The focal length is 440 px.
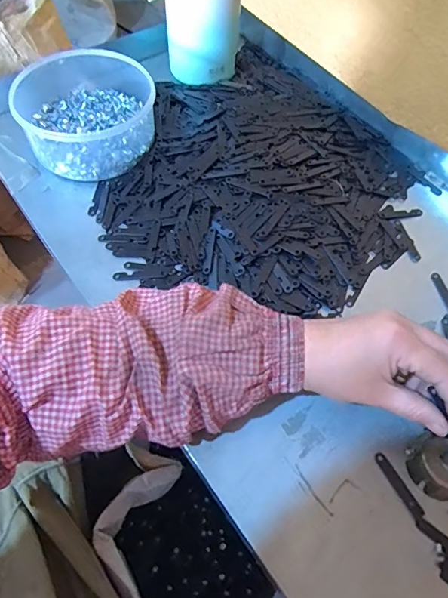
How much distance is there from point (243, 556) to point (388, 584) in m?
0.364

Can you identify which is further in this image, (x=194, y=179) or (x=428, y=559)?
(x=194, y=179)

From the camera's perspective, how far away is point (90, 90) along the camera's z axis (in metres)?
0.545

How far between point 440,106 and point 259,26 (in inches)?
34.47

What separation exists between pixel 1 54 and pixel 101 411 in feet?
3.740

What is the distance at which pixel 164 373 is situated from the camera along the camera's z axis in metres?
0.311

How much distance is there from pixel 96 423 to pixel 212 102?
1.372 ft

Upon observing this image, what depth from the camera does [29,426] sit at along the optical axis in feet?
1.016

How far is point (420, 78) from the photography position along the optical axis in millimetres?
1274

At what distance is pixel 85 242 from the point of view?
45.4 centimetres

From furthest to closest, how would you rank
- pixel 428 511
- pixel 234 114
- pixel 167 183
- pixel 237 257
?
pixel 234 114 → pixel 167 183 → pixel 237 257 → pixel 428 511

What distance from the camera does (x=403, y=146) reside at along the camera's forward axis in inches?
20.60

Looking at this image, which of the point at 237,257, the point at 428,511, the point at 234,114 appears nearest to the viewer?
the point at 428,511

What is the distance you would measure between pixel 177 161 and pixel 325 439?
328mm

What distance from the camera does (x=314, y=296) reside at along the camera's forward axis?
0.419m

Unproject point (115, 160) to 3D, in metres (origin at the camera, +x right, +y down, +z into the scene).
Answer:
(-0.120, -0.154, 0.490)

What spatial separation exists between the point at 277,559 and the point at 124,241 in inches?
12.16

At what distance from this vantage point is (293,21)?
1567 mm

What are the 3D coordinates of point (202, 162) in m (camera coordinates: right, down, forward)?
(-0.024, -0.151, 0.488)

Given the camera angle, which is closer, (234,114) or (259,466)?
(259,466)

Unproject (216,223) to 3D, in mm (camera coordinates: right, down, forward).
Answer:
(-8, -76, 448)

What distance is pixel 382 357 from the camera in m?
0.298

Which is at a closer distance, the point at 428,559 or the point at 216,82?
the point at 428,559
